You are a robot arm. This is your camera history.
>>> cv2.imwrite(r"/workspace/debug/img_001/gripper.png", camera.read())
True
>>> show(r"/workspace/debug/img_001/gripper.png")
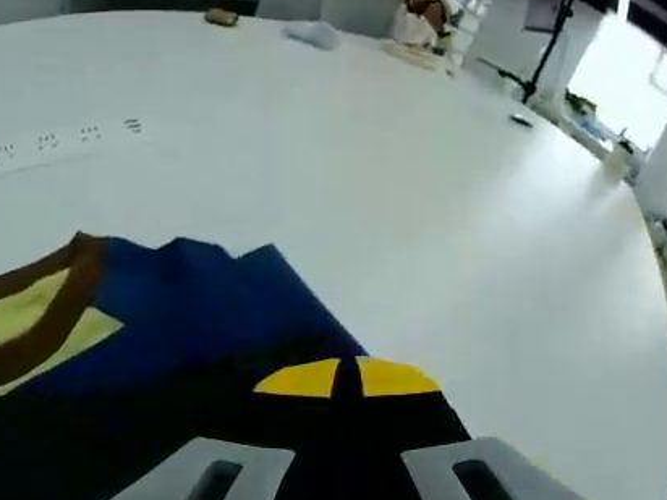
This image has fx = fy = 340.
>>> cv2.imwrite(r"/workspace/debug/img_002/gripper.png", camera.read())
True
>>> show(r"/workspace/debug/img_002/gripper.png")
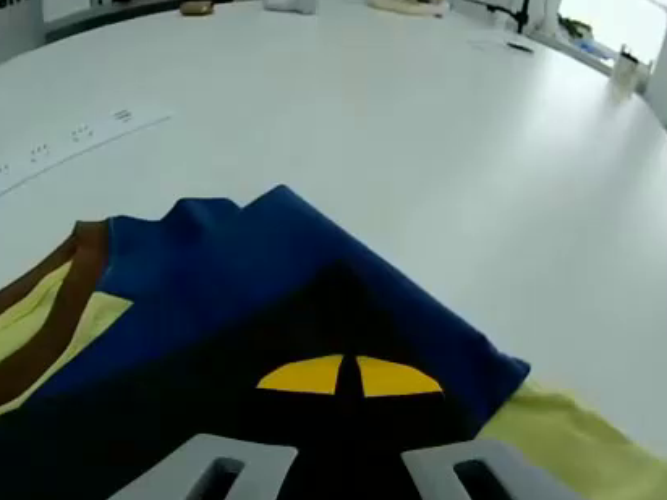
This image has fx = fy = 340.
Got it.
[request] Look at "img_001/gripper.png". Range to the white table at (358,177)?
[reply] 31.2 centimetres
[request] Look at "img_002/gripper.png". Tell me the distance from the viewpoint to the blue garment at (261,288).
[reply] 13.5 centimetres
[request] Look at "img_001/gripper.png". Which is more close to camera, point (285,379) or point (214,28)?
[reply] Point (285,379)
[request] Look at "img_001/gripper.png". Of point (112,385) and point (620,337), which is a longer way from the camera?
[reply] Point (620,337)
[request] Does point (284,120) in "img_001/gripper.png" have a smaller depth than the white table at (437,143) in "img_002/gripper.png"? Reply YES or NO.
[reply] NO
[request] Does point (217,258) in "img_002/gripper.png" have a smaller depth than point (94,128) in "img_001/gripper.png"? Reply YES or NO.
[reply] YES
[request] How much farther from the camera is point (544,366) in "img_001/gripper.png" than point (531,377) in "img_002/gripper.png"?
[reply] 8.2 centimetres
